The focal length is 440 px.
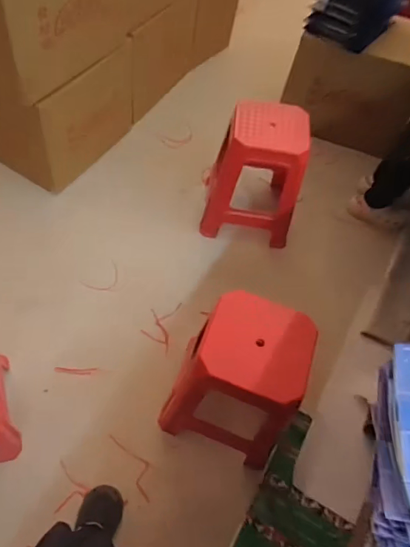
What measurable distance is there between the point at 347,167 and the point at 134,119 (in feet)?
3.723

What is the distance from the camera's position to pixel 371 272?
1.901m

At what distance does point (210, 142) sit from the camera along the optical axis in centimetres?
236.3

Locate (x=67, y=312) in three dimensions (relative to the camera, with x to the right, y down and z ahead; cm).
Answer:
(-54.8, 15.6, 166.5)

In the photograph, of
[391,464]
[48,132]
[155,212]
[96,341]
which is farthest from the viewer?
[155,212]

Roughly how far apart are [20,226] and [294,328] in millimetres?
1269

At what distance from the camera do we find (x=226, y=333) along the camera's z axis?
1.161m

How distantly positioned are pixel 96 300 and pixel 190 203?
0.713 meters

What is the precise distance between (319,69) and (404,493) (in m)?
2.254

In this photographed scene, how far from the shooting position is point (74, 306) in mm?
1687

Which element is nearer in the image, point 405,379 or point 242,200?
point 405,379

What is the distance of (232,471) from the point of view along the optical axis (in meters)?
1.381

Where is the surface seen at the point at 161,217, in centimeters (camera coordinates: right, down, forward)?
(-21.7, -26.7, 206.2)

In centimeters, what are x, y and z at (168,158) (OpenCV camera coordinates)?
(-19.8, -59.6, 227.4)

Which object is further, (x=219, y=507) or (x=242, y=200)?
(x=242, y=200)

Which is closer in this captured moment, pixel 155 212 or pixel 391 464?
pixel 391 464

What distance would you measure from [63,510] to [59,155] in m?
1.416

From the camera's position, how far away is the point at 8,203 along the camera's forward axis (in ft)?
6.200

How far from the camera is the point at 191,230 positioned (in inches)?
80.74

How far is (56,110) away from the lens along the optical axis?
1750 mm

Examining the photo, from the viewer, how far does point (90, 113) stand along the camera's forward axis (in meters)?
1.987

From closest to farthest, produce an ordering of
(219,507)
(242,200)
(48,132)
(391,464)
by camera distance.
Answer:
(391,464) < (219,507) < (48,132) < (242,200)

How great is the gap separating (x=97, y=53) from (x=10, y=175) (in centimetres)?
68.7
